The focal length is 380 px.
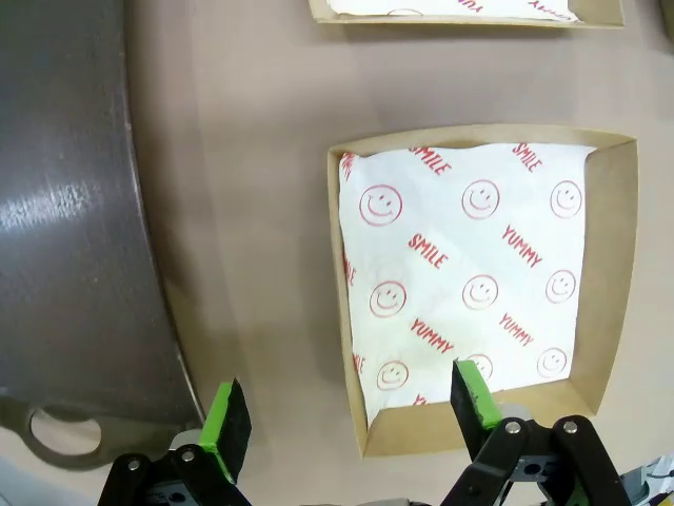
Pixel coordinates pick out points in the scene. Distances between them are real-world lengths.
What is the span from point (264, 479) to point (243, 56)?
24.1 cm

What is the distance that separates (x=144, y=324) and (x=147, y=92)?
0.12 m

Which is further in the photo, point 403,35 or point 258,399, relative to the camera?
point 258,399

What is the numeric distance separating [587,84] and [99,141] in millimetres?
236

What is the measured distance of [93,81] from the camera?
0.15 m

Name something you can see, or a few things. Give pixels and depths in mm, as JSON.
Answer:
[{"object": "empty paper-lined cardboard box", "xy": [611, 316], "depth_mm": 149}]

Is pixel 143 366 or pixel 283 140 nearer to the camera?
pixel 283 140

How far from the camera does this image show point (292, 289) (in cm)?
17.6

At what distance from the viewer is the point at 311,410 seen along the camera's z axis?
19.6 centimetres

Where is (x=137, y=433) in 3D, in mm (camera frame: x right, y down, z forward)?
(-124, 110, 199)

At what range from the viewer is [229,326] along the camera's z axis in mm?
184

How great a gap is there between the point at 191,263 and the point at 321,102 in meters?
0.10

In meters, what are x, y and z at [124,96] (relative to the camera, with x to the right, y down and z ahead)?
(-0.099, -0.076, 0.148)

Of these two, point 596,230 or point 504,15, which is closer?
point 504,15

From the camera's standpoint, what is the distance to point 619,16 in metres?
0.10

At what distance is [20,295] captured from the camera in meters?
0.18

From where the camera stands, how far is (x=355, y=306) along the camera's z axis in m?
0.18

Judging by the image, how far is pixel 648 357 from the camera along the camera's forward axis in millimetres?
180
